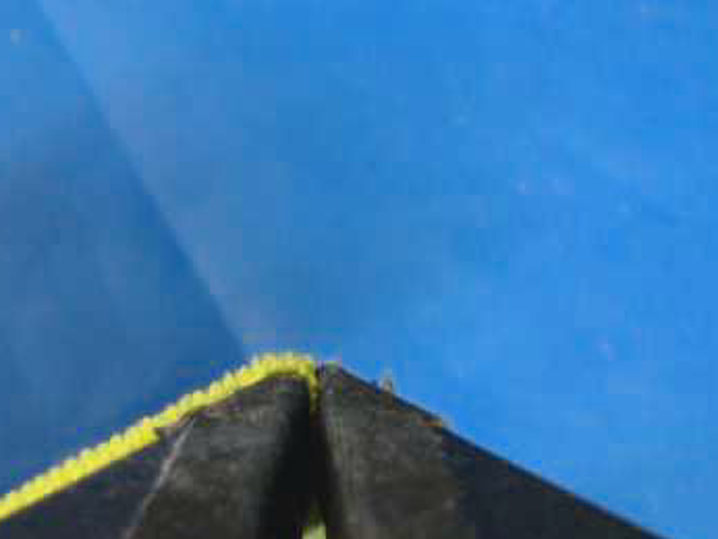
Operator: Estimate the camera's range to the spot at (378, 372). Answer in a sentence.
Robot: It's roughly 31.7 cm from the lens.
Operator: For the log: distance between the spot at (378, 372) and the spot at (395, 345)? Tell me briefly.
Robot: Best guess: 0.8 cm.
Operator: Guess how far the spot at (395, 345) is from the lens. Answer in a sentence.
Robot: It's 31.9 cm away.
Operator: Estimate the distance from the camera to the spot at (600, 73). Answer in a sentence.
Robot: It's 34.9 cm away.
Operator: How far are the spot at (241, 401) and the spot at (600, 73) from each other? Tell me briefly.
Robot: Best guess: 23.5 cm.
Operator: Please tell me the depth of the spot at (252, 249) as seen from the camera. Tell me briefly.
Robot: 32.3 cm from the camera.
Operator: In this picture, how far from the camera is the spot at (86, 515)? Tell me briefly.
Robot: Roughly 9.7 cm.
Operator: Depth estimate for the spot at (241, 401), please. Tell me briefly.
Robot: Estimated at 13.6 cm.
